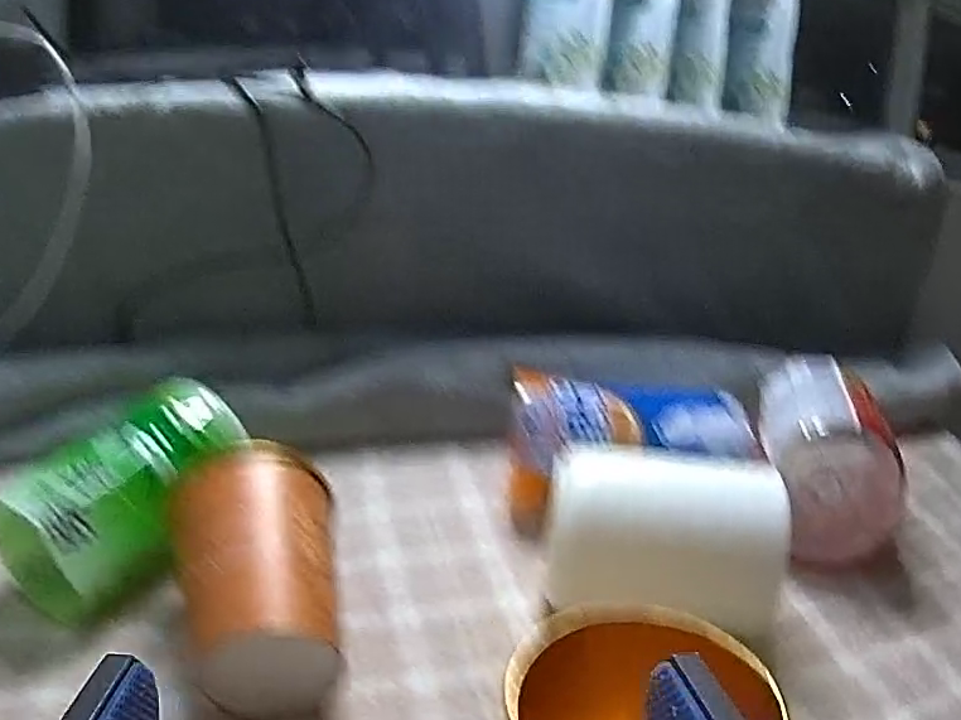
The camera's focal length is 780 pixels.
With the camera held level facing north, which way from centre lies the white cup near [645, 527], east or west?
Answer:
East
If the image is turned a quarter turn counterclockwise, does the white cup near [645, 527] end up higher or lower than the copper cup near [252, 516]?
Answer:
Higher
